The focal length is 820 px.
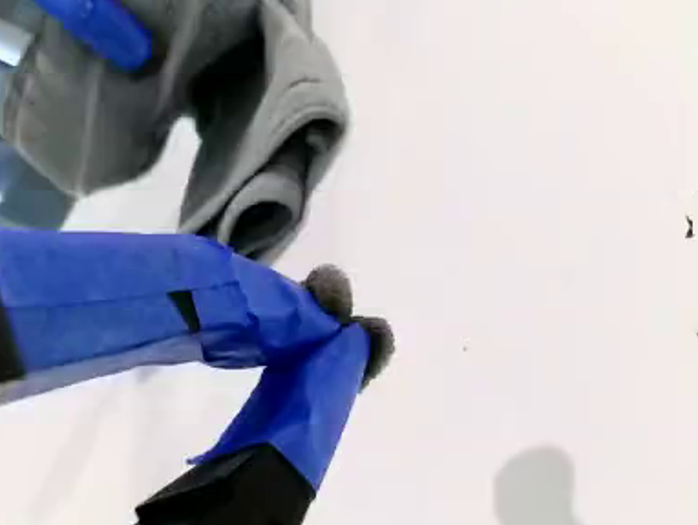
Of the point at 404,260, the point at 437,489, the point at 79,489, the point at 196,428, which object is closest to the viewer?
the point at 437,489

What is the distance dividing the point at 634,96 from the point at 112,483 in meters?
0.259

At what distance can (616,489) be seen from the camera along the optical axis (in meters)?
0.137

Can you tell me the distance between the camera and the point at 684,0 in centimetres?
16.7

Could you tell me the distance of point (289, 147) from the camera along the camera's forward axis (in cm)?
30.8

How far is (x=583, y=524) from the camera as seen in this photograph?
14.0cm

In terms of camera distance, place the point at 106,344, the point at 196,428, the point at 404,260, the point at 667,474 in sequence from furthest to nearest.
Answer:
1. the point at 196,428
2. the point at 404,260
3. the point at 667,474
4. the point at 106,344

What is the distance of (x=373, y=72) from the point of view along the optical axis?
292 mm

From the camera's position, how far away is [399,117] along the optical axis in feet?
0.853

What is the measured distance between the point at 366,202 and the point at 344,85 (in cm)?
7.3

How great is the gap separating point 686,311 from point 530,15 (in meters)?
0.109

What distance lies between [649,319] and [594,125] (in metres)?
0.052

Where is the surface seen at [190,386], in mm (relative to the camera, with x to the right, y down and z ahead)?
(-58, 46, 313)

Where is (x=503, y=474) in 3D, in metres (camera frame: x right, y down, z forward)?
(0.030, 0.042, 0.161)

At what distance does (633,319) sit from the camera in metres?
0.148

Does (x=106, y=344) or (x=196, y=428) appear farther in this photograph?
(x=196, y=428)

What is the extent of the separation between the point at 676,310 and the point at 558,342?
0.091 feet

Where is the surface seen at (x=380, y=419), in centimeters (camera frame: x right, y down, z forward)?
(0.8, 3.9, 20.5)

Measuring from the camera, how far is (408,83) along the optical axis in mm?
265

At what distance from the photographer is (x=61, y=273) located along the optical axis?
0.085 meters

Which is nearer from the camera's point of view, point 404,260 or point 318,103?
point 404,260

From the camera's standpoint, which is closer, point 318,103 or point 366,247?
point 366,247

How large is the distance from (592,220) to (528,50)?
6.4 cm
